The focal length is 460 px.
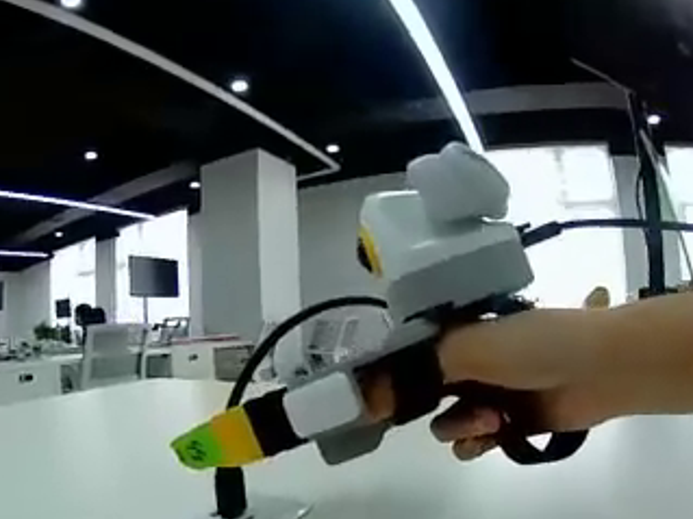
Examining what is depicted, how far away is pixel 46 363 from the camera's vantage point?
1.786m

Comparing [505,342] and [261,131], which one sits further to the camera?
[261,131]

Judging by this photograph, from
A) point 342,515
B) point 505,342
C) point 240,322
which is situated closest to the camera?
point 505,342

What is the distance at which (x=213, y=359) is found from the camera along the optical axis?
2938 millimetres

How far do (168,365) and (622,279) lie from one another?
12.897 ft

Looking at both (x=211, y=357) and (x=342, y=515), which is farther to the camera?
(x=211, y=357)

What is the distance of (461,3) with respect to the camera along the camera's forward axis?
2.626 metres

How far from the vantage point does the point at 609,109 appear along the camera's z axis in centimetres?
365.0

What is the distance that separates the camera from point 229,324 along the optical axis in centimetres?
407.3

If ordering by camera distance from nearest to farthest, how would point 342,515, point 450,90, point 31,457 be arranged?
point 342,515
point 31,457
point 450,90

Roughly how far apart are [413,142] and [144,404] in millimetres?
4465

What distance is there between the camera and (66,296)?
5.651m

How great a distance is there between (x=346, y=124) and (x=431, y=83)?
3.394 feet

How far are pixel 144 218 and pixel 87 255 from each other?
3.141ft

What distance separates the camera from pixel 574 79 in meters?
3.325

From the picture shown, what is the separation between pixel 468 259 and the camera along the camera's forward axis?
186 millimetres

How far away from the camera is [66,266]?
5.720 meters

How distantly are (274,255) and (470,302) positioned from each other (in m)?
4.141

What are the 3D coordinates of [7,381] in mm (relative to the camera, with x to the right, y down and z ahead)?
(-1491, 453, 1560)

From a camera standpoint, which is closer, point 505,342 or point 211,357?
point 505,342

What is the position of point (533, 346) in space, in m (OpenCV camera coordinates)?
(0.076, 0.032, 0.172)

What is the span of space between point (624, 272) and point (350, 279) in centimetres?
298.5

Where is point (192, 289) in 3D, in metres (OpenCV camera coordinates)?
(-1.960, 0.343, 5.624)
